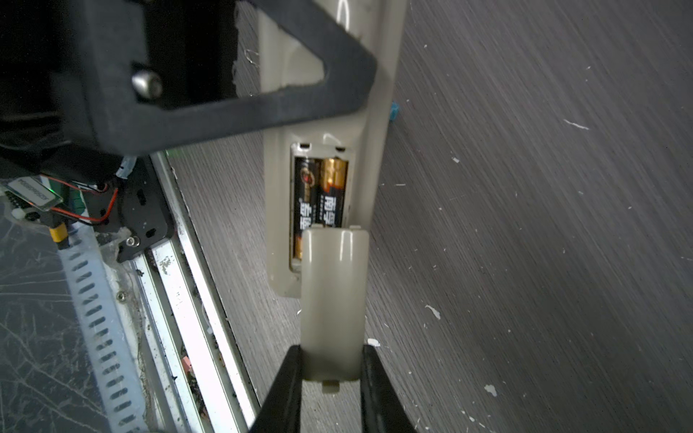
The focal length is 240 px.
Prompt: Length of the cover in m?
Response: 0.052

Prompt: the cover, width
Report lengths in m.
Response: 0.022

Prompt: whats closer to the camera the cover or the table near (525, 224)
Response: cover

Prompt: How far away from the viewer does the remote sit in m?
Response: 0.105

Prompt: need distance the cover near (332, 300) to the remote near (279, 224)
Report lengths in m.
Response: 0.039

